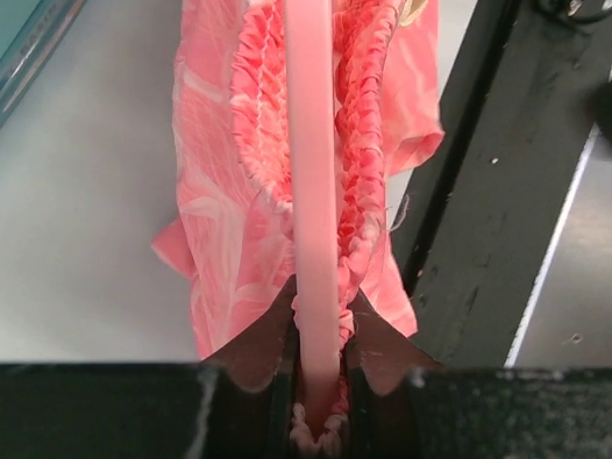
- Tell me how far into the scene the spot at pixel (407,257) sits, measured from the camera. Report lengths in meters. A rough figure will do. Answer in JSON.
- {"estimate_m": 0.42}
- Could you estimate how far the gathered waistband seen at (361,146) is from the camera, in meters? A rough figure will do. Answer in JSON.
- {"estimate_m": 0.10}
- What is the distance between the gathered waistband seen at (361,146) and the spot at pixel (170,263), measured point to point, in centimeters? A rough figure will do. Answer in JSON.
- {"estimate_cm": 26}
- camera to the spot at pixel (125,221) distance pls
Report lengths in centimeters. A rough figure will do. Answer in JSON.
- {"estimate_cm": 36}
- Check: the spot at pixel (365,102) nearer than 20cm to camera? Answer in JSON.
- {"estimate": true}
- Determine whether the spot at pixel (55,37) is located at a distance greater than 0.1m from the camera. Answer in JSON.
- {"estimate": true}
